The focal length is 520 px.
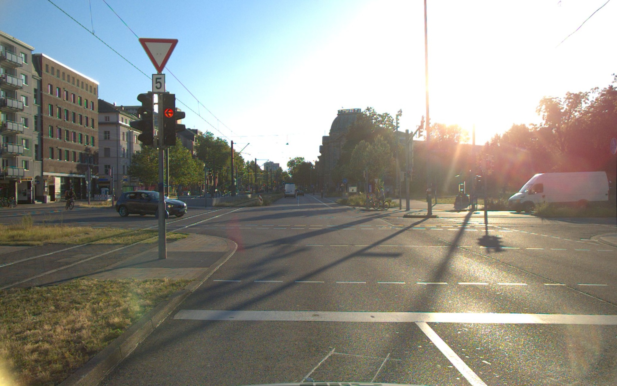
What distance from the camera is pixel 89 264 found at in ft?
36.1

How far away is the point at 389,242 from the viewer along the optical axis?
15.5m

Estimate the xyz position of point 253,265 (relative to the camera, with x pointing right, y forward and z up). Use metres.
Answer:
(-1.25, 10.69, -1.48)

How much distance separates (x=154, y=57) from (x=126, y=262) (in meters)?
4.26

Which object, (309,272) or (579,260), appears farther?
(579,260)

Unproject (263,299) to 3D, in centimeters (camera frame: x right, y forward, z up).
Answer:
(-72, 736, -148)

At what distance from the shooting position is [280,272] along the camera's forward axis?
380 inches

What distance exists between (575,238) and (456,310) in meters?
13.3

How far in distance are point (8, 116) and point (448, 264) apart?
72.6 metres

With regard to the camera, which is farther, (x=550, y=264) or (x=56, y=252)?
(x=56, y=252)

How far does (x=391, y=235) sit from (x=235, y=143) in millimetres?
47968

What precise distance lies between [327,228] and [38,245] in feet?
34.0

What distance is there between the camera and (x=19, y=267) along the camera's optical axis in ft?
35.4

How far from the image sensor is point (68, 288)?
26.3ft

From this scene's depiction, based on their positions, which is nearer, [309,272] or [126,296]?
[126,296]

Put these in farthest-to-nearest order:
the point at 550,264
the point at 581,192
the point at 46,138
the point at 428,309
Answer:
the point at 46,138
the point at 581,192
the point at 550,264
the point at 428,309

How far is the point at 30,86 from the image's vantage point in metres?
72.6

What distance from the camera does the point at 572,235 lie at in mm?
19425

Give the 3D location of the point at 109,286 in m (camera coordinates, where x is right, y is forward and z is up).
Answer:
(-3.11, 7.91, -1.41)

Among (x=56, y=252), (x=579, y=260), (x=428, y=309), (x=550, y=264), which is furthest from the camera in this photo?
(x=56, y=252)

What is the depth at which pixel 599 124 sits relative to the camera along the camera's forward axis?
63314mm

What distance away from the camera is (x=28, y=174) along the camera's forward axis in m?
71.8

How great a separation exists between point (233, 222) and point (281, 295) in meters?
16.9
